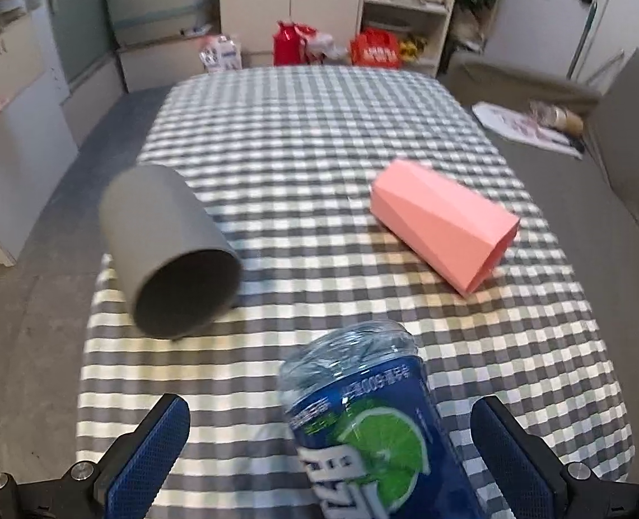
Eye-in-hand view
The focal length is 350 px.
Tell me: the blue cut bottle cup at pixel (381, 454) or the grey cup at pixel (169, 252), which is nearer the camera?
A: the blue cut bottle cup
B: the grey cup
A

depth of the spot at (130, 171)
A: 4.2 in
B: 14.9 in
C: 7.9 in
C

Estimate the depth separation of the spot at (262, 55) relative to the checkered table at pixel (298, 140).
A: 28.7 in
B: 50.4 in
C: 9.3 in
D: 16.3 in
B

